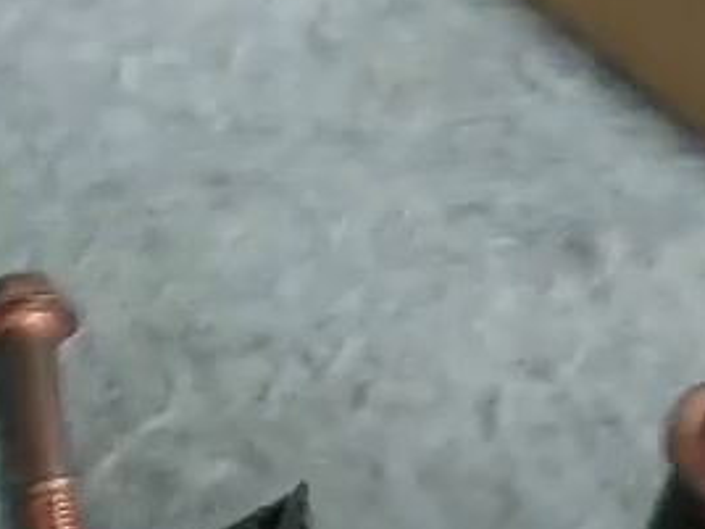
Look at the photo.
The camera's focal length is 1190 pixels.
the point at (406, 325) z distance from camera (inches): 10.3
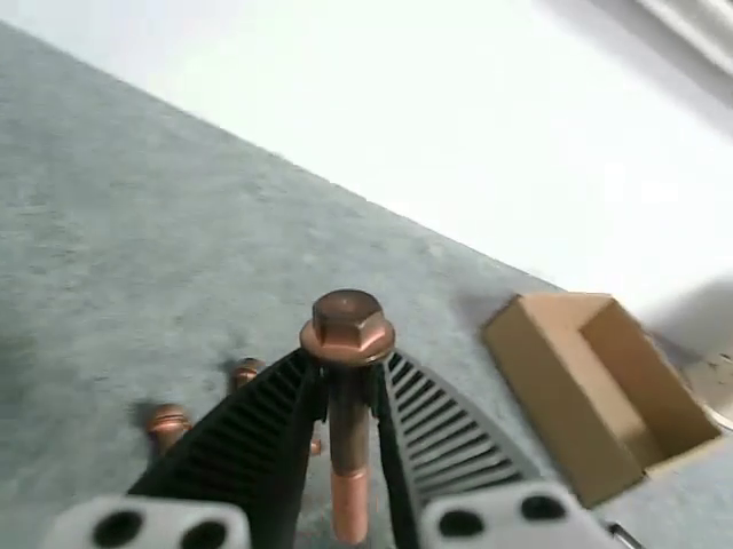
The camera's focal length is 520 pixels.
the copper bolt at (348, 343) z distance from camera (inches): 4.6
